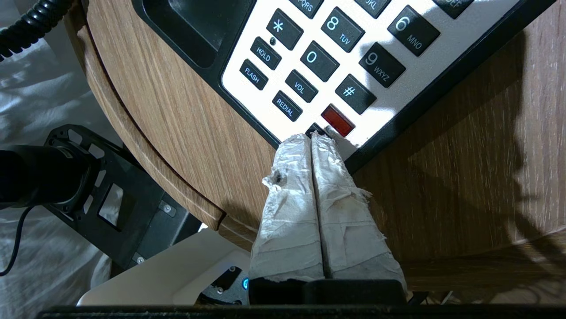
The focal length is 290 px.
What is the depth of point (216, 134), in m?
0.20
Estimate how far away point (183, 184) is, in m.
0.22
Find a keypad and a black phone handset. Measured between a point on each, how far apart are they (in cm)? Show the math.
Keypad: at (341, 28), depth: about 10.8 cm
Black phone handset: at (42, 17), depth: about 19.9 cm
Difference across the image: about 19.7 cm
Depth difference = 19.9 - 10.8 = 9.1 cm
Straight-line distance = sqrt(difference across the image^2 + depth difference^2) = sqrt(19.7^2 + 9.1^2) = 21.7 cm
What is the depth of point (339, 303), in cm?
6.0
